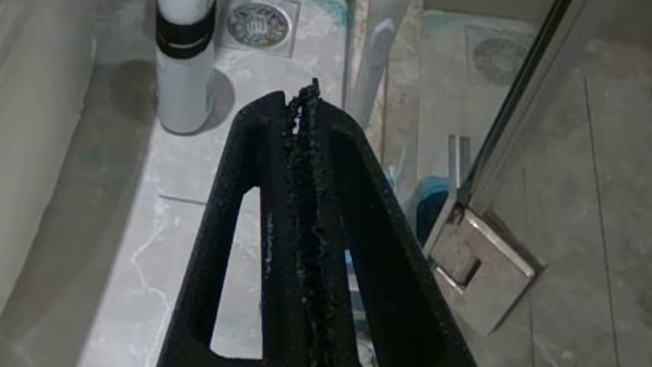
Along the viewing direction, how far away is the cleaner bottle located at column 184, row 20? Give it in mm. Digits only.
744

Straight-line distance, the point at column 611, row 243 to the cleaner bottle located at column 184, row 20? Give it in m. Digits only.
0.476

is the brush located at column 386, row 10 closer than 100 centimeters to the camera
Yes

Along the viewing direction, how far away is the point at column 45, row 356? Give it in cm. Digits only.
71.8

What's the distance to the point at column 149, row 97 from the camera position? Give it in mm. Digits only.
894

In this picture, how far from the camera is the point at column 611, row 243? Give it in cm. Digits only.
85.8

